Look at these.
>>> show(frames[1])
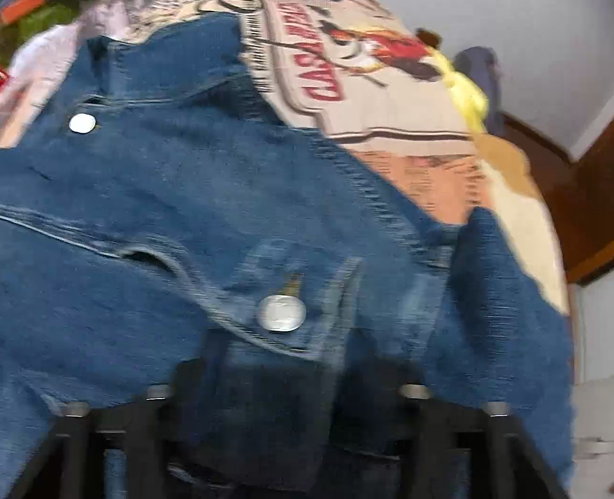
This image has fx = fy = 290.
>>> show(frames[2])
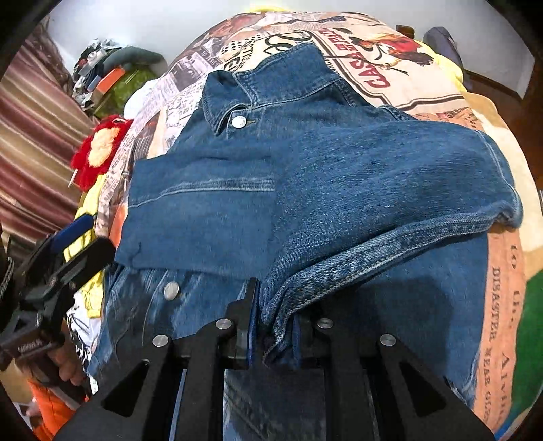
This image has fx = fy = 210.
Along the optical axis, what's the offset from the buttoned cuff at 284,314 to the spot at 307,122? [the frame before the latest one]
Around 9.6 centimeters.
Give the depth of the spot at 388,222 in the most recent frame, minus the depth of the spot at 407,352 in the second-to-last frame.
-2.5 centimeters.
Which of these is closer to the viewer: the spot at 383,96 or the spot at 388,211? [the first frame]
The spot at 388,211.
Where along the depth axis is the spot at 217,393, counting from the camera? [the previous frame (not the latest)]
Around 9.3 centimeters.
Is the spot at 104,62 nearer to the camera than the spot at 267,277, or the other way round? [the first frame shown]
The spot at 267,277.
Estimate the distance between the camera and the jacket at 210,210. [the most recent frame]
Around 20.1 centimeters.
